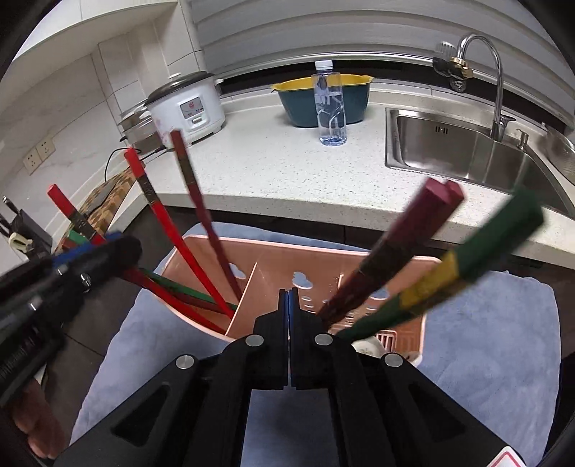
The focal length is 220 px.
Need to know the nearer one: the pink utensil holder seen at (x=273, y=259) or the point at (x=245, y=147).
pink utensil holder seen at (x=273, y=259)
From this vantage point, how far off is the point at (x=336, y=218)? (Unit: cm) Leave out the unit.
31.4
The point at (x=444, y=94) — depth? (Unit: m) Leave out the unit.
0.492
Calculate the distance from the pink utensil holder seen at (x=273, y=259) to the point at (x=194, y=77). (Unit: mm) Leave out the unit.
661
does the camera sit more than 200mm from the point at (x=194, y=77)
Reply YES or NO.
YES
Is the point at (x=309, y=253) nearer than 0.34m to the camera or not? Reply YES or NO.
YES
